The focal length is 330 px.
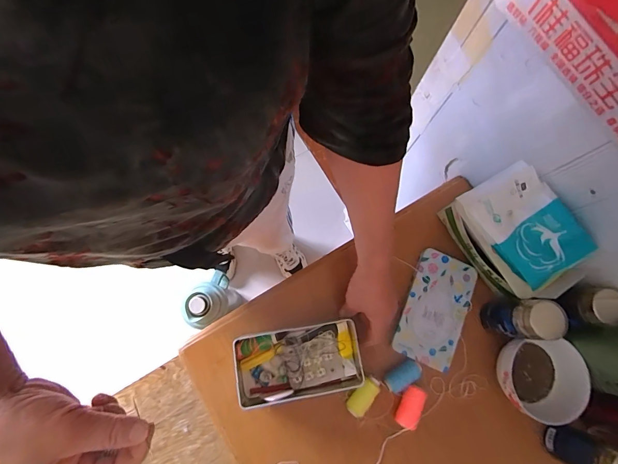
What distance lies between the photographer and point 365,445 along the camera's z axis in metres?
0.449

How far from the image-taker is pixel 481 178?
1.790 feet

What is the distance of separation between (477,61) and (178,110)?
42.2 centimetres

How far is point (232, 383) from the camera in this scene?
1.518ft

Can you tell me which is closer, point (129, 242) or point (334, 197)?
point (129, 242)

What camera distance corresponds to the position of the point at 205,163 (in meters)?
0.180

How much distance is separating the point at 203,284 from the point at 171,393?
1.034 feet

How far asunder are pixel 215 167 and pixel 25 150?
0.083m

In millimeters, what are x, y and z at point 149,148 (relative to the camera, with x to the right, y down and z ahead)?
(-80, -42, 166)

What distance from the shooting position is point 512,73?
39.6 cm

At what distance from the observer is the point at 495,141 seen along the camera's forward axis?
0.477 m

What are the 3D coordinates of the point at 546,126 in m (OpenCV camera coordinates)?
(0.284, -0.126, 0.394)

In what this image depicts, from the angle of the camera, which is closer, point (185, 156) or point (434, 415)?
point (185, 156)

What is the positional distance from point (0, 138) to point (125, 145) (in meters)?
0.047

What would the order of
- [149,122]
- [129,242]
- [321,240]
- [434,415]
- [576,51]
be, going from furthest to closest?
1. [321,240]
2. [434,415]
3. [576,51]
4. [129,242]
5. [149,122]

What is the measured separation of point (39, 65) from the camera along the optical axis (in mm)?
130

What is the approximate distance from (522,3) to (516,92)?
100mm

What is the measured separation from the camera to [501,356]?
456 mm

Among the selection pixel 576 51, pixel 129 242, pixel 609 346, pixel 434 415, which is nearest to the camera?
pixel 129 242

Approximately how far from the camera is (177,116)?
0.159 m

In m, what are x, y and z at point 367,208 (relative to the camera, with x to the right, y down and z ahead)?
(0.064, -0.025, 0.358)

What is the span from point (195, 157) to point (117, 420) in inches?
8.06

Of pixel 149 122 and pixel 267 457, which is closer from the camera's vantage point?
pixel 149 122
